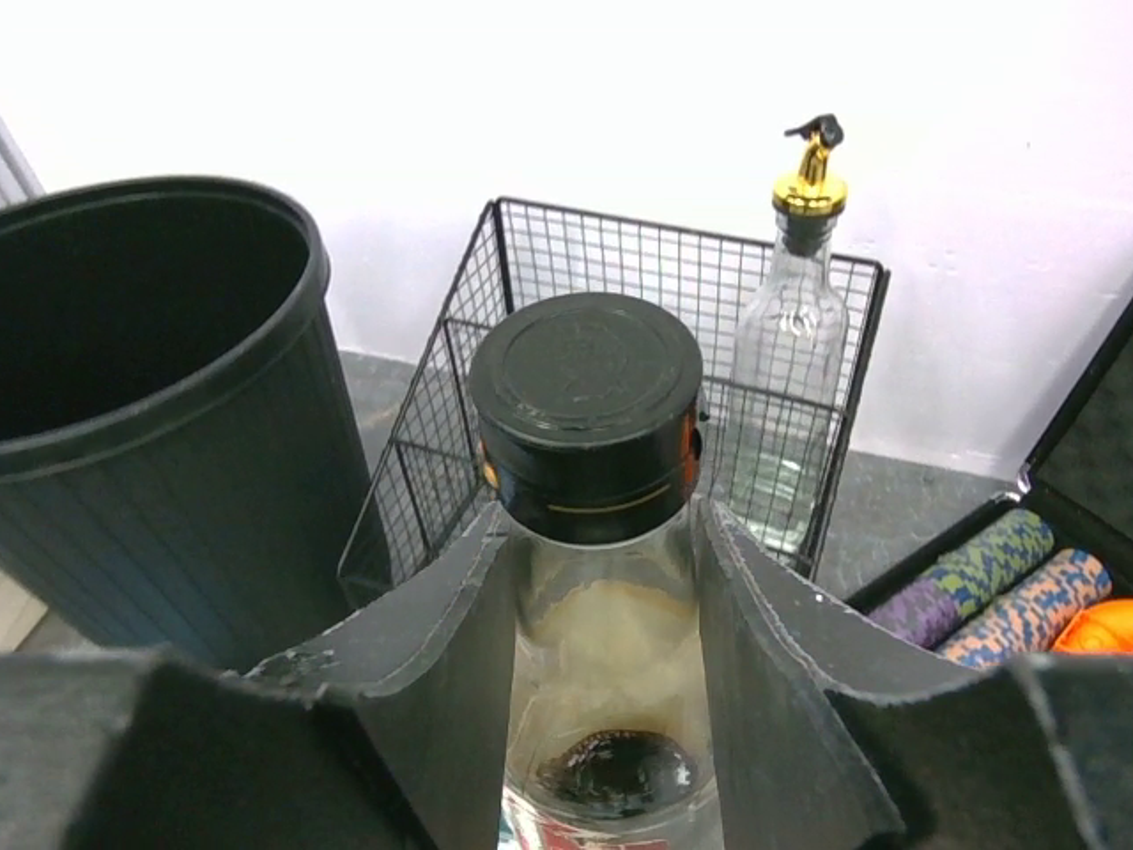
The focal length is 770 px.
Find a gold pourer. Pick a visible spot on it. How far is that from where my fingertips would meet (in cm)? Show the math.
Where the fingertips would meet: pixel (611, 515), depth: about 14.9 cm
Gold pourer: pixel (811, 190), depth: about 36.0 cm
Forward = object depth - fingertip depth = 36.0 - 14.9 = 21.1 cm
Right of the fingertips: about 9.3 cm
Down from the fingertips: about -12.9 cm
Straight-line distance = sqrt(forward^2 + right^2 + down^2) = sqrt(21.1^2 + 9.3^2 + (-12.9)^2) = 26.4 cm
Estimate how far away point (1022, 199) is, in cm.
49.2
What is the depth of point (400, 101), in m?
0.574
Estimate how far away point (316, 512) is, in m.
0.432
